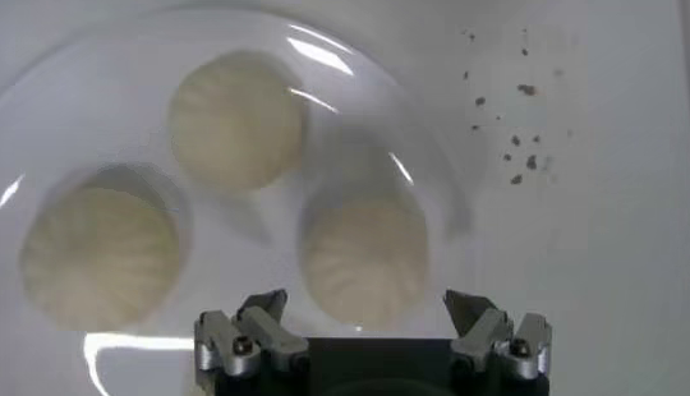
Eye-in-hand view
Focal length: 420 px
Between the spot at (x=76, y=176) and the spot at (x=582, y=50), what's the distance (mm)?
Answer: 376
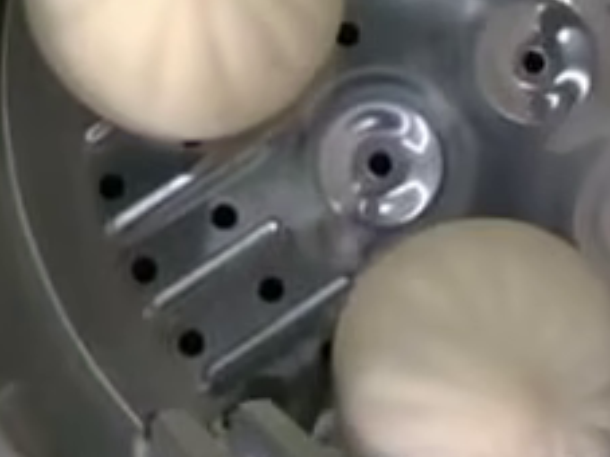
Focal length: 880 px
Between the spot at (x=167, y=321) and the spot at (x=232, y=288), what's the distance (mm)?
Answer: 18
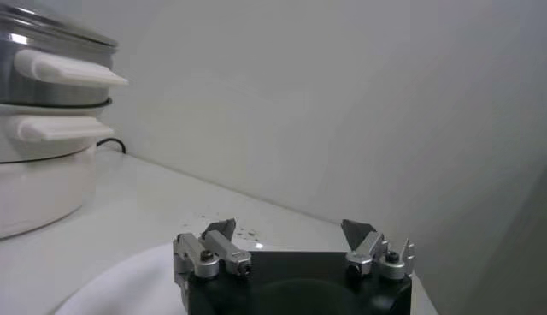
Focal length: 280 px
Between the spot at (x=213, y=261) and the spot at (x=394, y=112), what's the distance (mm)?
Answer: 476
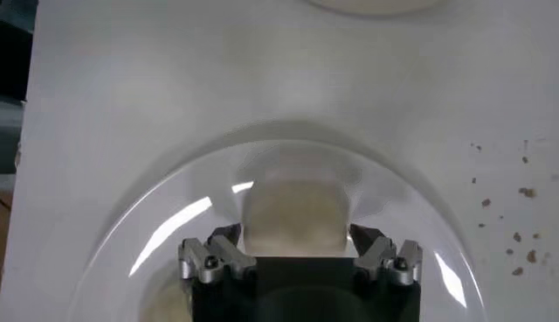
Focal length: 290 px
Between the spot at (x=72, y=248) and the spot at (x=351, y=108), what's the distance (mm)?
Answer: 267
